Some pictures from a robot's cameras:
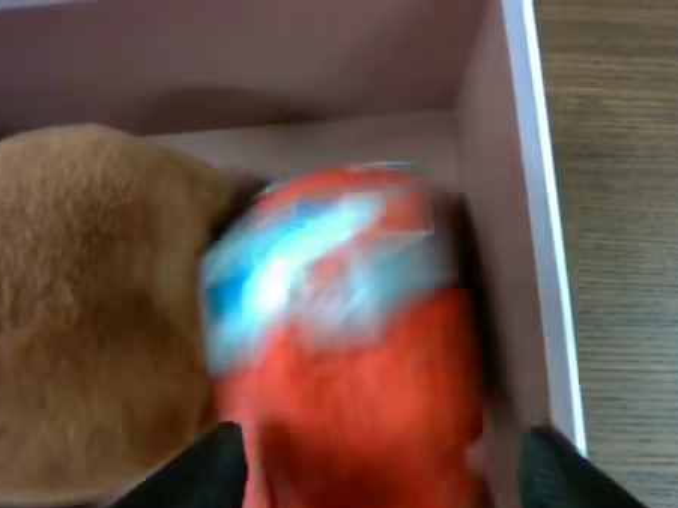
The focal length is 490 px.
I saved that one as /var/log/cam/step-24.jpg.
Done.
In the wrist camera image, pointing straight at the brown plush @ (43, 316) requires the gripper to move up.
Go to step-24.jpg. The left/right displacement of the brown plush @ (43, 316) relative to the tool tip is 7.3 cm to the left.
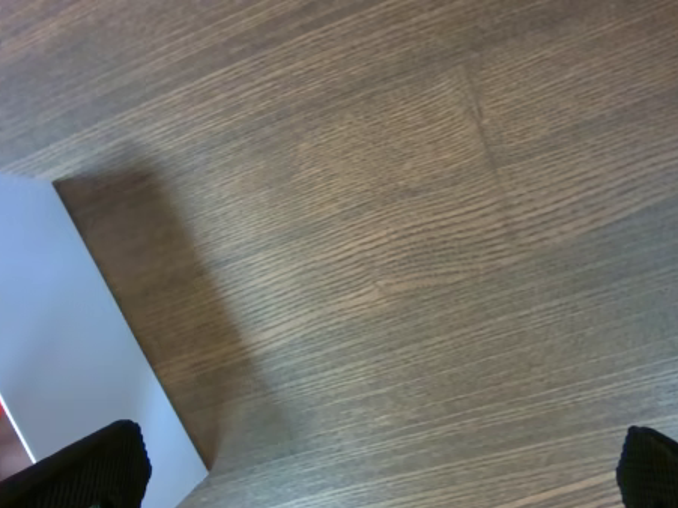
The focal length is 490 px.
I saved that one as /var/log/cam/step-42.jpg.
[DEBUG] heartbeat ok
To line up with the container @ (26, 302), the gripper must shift left.
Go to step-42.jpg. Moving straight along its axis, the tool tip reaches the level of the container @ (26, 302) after 12.2 cm.
